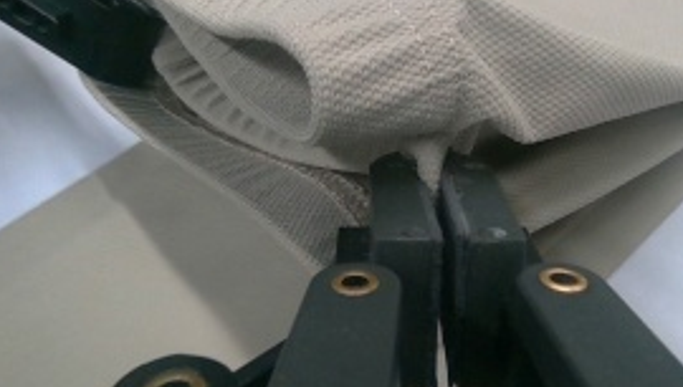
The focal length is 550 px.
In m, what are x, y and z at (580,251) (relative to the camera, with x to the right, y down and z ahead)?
(0.065, 0.016, 0.144)

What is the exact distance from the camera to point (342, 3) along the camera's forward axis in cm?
10.0

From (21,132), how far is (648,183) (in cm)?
21.8

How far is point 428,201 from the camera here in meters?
0.090

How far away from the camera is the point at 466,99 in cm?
10.1

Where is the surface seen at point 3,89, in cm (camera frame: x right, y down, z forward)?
(-13.5, -4.1, 23.3)

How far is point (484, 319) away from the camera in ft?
0.256

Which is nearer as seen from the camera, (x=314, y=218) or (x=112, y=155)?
(x=314, y=218)

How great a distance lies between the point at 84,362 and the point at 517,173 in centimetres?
12.7

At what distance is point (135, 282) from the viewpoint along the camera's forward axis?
0.537 ft

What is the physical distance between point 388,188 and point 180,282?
0.292 feet

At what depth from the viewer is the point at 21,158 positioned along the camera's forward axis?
0.206 metres

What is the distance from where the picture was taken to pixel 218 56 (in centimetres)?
12.1

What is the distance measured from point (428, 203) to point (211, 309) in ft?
0.283

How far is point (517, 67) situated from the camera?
4.15 inches

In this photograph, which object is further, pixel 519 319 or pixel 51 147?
pixel 51 147

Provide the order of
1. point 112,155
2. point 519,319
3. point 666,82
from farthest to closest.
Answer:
point 112,155
point 666,82
point 519,319

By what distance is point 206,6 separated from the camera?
0.106 m

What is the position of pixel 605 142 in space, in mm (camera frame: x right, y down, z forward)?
(79, -15, 159)

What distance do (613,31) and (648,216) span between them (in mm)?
77

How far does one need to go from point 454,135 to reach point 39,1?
0.100 meters

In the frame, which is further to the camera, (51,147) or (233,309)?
(51,147)

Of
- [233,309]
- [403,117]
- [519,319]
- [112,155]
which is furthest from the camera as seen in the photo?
[112,155]
